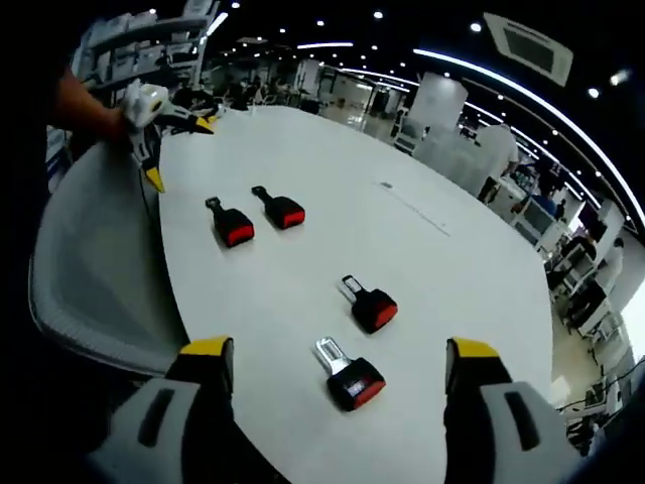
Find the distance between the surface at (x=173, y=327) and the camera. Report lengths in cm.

18.4 cm

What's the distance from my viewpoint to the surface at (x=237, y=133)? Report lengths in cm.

84.9 cm

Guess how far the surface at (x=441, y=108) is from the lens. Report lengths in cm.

383.7 cm

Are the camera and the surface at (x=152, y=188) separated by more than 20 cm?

Yes

